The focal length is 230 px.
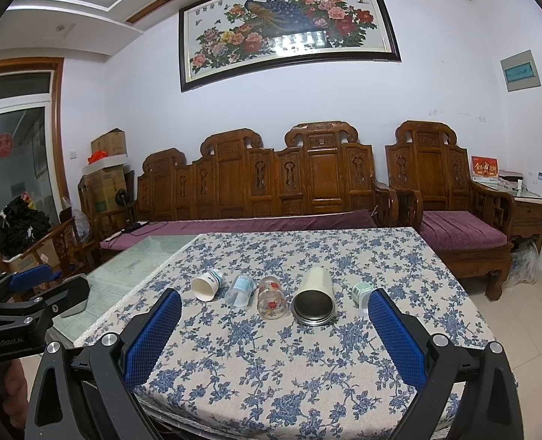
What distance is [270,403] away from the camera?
27.5cm

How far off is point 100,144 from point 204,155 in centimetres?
127.2

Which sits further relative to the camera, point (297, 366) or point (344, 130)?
point (344, 130)

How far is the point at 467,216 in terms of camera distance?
109.8 centimetres

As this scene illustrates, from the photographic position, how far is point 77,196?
5.737 feet

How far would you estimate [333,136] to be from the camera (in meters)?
1.515

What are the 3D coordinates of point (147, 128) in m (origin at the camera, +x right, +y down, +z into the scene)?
(-1.215, -0.910, 1.914)

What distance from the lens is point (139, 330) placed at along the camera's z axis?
0.247 feet

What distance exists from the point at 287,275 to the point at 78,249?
140.6cm

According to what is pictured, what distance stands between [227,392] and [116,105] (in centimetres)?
283.3

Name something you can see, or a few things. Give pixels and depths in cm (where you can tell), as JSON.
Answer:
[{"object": "cream steel tumbler", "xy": [314, 297], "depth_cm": 44.2}, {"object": "small green-white cup", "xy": [362, 293], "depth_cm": 43.4}, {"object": "white paper cup", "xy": [206, 286], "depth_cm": 56.2}, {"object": "clear plastic cup", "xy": [240, 291]}, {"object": "side cabinet", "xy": [526, 214]}]

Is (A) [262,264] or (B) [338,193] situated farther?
(B) [338,193]

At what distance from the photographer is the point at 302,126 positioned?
1558mm

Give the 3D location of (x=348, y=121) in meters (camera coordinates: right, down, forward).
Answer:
(0.549, -0.707, 1.480)

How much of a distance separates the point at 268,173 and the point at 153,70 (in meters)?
1.642

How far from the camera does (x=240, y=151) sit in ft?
5.618

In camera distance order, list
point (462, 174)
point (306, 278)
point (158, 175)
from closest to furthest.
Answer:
point (306, 278), point (462, 174), point (158, 175)

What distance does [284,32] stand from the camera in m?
1.363
